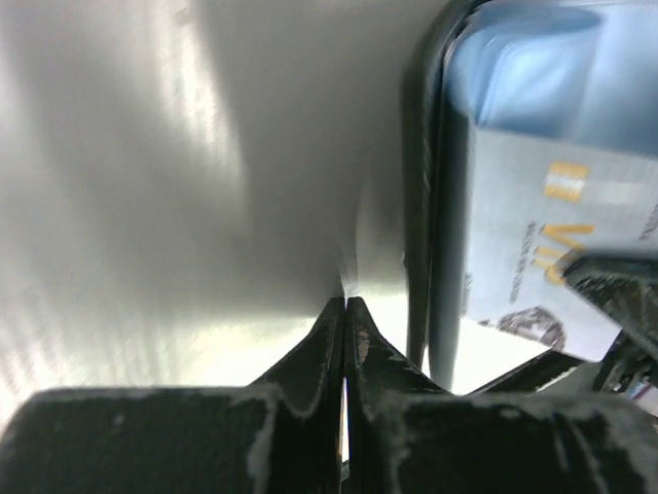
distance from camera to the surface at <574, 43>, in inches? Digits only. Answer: 4.1
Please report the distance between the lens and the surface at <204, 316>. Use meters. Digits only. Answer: 0.124
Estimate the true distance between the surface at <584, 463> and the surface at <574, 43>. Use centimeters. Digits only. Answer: 10.8
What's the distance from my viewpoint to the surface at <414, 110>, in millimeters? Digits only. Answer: 127
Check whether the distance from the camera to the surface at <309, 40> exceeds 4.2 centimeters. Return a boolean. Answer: true
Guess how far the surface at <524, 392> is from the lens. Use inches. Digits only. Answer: 11.4
